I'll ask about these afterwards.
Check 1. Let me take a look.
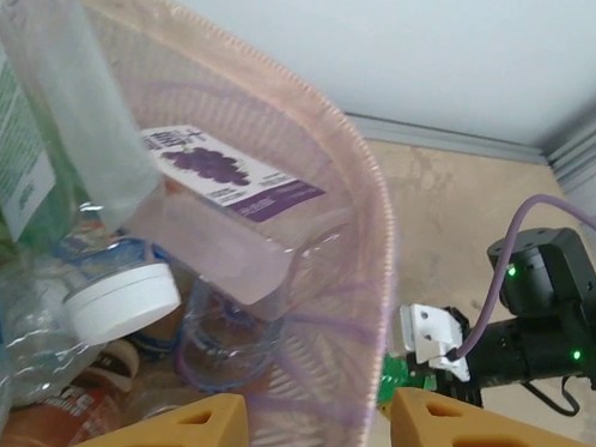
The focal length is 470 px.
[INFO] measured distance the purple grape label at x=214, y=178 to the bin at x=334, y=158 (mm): 65
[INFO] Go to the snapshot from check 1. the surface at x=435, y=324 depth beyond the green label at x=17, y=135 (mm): 222
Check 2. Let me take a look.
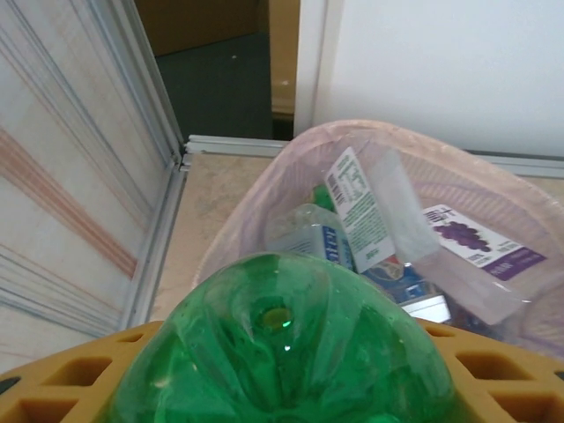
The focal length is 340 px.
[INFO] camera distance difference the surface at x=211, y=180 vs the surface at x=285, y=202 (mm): 325
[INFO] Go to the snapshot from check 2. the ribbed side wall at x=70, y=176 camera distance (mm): 402
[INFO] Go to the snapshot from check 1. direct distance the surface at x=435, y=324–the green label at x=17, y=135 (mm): 341
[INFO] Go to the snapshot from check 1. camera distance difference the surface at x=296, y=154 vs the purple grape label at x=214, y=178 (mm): 43
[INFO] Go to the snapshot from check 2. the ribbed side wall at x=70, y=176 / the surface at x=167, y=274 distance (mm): 212
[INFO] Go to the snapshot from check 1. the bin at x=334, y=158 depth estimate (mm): 243
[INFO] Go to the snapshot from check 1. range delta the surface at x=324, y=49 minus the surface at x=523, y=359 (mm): 278
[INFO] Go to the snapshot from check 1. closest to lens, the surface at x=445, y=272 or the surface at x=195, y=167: surface at x=195, y=167
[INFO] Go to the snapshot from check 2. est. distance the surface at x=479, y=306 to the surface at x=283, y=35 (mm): 474
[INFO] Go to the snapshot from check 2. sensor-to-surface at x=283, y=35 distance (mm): 541
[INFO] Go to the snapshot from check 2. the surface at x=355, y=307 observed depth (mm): 65
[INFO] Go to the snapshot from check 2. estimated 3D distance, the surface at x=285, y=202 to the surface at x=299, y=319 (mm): 244
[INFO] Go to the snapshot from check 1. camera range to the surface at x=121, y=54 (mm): 234
